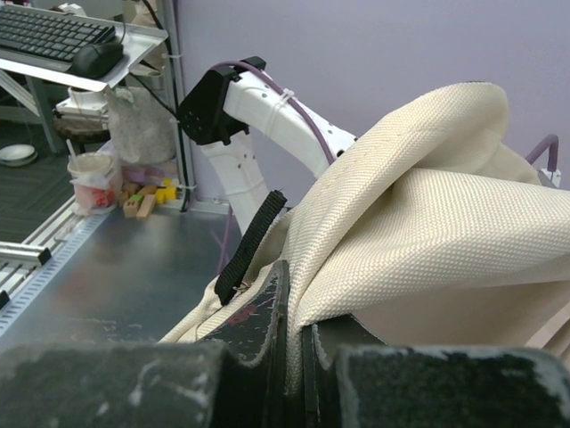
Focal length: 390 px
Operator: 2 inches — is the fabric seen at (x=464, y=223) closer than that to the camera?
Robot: no
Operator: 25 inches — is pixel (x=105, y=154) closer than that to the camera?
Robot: no
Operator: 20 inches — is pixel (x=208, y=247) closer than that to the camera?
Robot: no
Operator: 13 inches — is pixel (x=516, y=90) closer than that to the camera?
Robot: no
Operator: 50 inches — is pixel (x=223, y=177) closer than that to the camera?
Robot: yes
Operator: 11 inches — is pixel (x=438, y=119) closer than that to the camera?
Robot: yes
